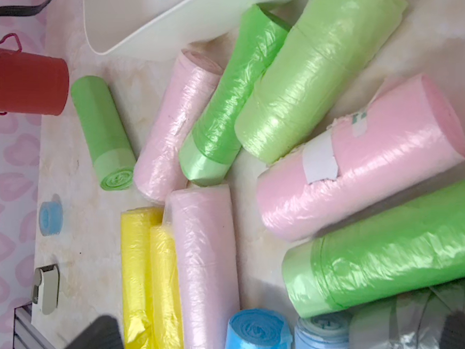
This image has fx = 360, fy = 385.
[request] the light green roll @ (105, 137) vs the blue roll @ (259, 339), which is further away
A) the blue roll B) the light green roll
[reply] B
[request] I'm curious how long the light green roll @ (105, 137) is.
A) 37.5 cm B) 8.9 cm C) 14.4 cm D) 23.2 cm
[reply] C
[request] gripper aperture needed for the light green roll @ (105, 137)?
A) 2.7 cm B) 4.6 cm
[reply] B
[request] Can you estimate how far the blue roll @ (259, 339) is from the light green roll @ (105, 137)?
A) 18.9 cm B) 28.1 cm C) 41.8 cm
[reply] B
